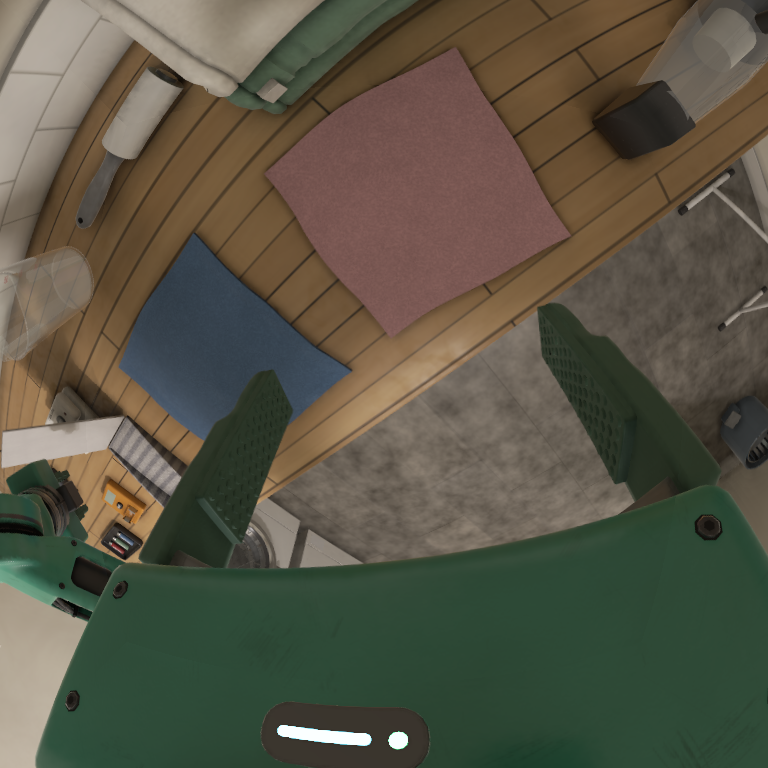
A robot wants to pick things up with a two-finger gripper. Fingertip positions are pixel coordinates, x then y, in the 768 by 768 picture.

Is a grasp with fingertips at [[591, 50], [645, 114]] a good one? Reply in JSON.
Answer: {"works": false, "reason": "finger_hits_object"}

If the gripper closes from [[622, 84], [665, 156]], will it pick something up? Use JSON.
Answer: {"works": true}

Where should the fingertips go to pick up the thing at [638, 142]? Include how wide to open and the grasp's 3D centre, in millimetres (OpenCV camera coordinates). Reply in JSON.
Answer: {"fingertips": [[620, 90], [669, 151]], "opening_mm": 82, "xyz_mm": [261, -261, 250]}

